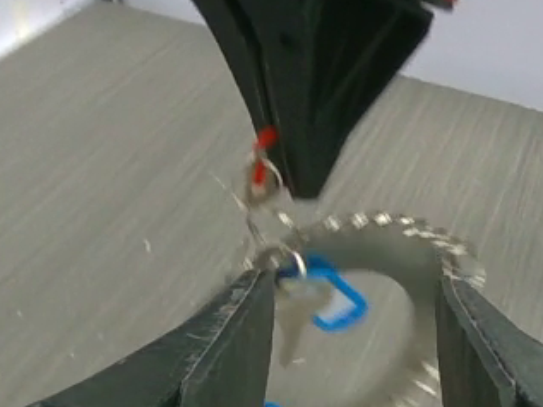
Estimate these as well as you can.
The image puts the surface at (180,223) at a depth of 22.2 inches.
The image puts the surface at (155,146) at a depth of 25.3 inches.
The image puts the surface at (153,178) at a depth of 23.9 inches.
The image puts the surface at (254,53) at a depth of 8.1 inches.
The image puts the surface at (468,84) at a depth of 29.6 inches.
The image puts the surface at (531,353) at a depth of 3.6 inches.
The camera sees the surface at (300,130) at a depth of 8.6 inches.
